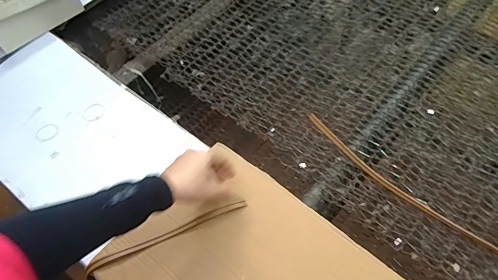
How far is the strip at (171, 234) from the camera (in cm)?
56.4
